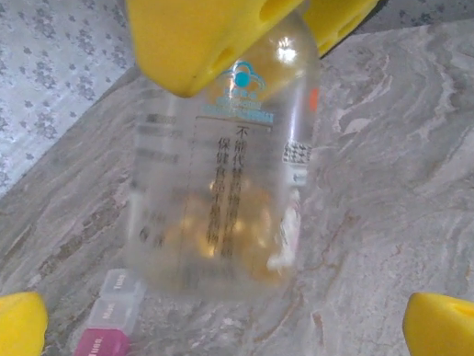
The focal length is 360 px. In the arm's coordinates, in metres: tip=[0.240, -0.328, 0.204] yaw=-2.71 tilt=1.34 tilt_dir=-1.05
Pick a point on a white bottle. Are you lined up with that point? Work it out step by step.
White bottle: pixel (223, 156)
Where the gripper would land, going straight down: below the picture
Error right in the picture ≈ 0.009 m
Error up in the picture ≈ 0.028 m
Picture right, in the arm's axes = (cos(yaw), sin(yaw)) = (cos(-2.71), sin(-2.71)) = (-0.908, -0.418)
Picture up, in the arm's axes = (-sin(yaw), cos(yaw)) = (0.418, -0.908)
Move = error right · picture right + error up · picture up = 0.009 · (-0.908, -0.418) + 0.028 · (0.418, -0.908) = (0.004, -0.029) m
Target = tip + move = (0.240, -0.328) + (0.004, -0.029) = (0.244, -0.357) m
Distance to move = √(0.004² + (-0.029)²) = 0.029 m
Lined up (within 0.02 m)? 0.029 ≥ 0.02, so no
